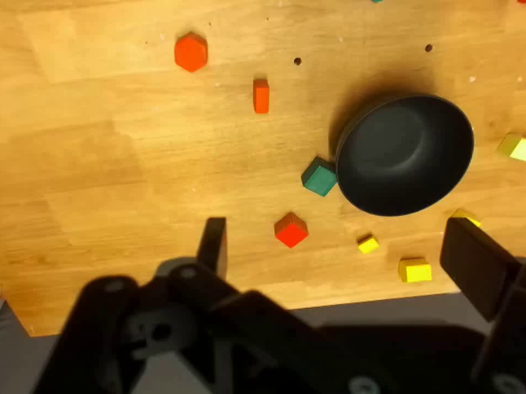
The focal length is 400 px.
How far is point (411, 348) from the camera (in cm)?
8.8
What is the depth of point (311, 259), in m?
0.67
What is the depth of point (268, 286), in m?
0.70
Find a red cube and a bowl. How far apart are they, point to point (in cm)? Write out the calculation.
Red cube: at (292, 231), depth ~ 59.9 cm
Bowl: at (402, 156), depth ~ 56.3 cm
Gap across the image ~ 18.6 cm
Depth gap = 59.9 - 56.3 = 3.6 cm
Distance = sqrt(gap across the image**2 + depth gap**2) = sqrt(18.6**2 + 3.6**2) = 18.9 cm
